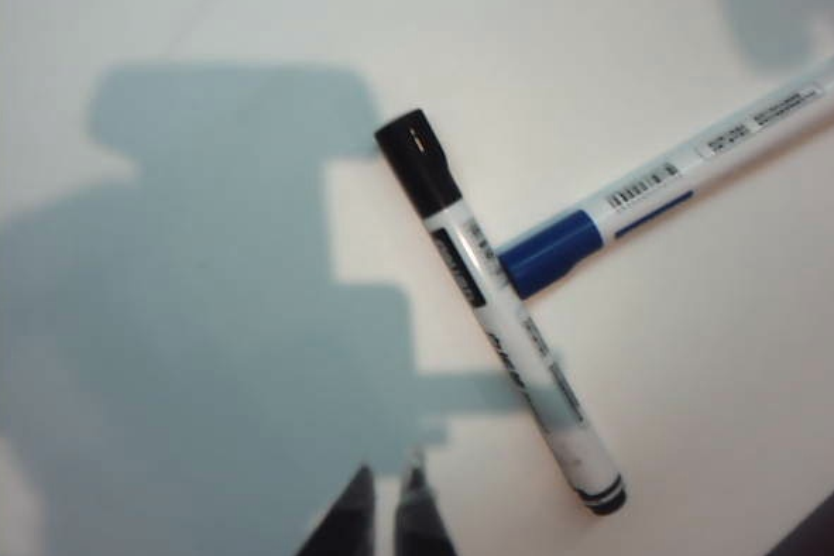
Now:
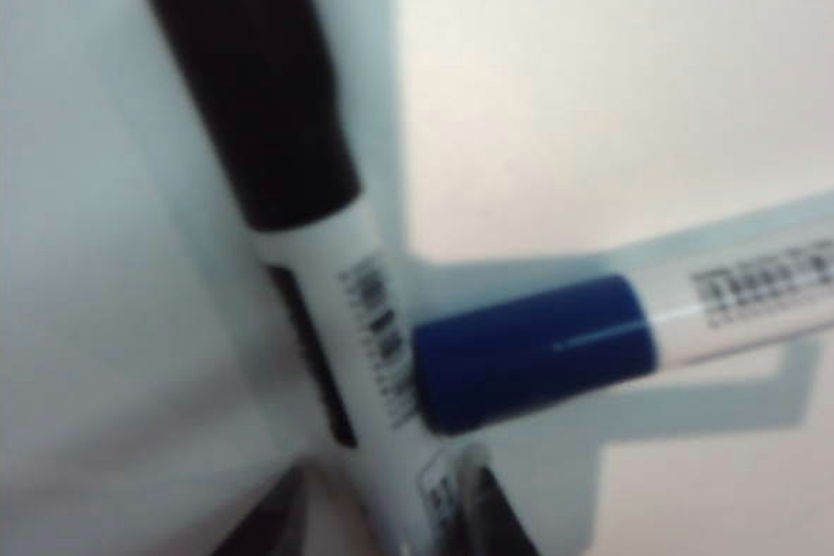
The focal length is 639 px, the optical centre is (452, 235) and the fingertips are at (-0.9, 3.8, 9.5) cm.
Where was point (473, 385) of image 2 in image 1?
[528, 266]
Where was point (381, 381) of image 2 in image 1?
[489, 269]
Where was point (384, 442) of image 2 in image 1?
[497, 297]
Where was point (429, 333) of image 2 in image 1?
[503, 256]
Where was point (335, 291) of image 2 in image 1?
[461, 232]
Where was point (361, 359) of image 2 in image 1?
[479, 260]
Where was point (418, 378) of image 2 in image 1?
[505, 270]
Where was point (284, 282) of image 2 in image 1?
[441, 236]
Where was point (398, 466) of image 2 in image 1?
[505, 309]
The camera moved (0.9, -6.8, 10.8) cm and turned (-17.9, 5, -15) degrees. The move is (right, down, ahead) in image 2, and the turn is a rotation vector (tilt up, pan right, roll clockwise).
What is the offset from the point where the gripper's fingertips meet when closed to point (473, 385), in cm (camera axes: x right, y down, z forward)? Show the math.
Match in image 1: (528, 266)
Lens distortion: small
Corrected for the turn = (528, 266) rotated by (17.9, -5, 15) degrees = (489, 77)
Parallax in y = 77 − 385 = -308 px
Pixels from centre = 77 − 235 = -158 px
Depth = (focal length × move down − pixels from centre × move ahead) ÷ parallax = (639 × (-6.8) − (-158) × 10.8) ÷ (-308) = (-4345.2 − (-1706.4)) ÷ (-308) = -2638.8 ÷ (-308) = 8.6 cm
Right of the camera = (x − centre x) × depth ÷ focal length = (473 − 452) × 8.6 ÷ 639 = 0.3 cm
Down from the camera = (y − centre y) × depth ÷ focal length = (385 − 235) × 8.6 ÷ 639 = 2.0 cm
From the fingertips = (right, down, depth) − fingertips = (0.3, 2.0, 8.6) − (-0.9, 3.8, 9.5) = (1.2, -1.8, -0.9) cm
Would closing now pinch that exact spot? no
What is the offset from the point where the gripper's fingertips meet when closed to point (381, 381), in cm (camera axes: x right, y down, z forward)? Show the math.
Match in image 1: (489, 269)
Lens distortion: small
Corrected for the turn = (489, 269) rotated by (17.9, -5, 15) degrees = (450, 69)
Parallax in y = 69 − 381 = -312 px
Pixels from centre = 69 − 235 = -166 px
Depth = (focal length × move down − pixels from centre × move ahead) ÷ parallax = (639 × (-6.8) − (-166) × 10.8) ÷ (-312) = (-4345.2 − (-1792.8)) ÷ (-312) = -2552.4 ÷ (-312) = 8.2 cm
Right of the camera = (x − centre x) × depth ÷ focal length = (381 − 452) × 8.2 ÷ 639 = -0.9 cm
Down from the camera = (y − centre y) × depth ÷ focal length = (381 − 235) × 8.2 ÷ 639 = 1.9 cm
From the fingertips = (right, down, depth) − fingertips = (-0.9, 1.9, 8.2) − (-0.9, 3.8, 9.5) = (0.0, -1.9, -1.3) cm
Would closing now pinch that exact spot? no
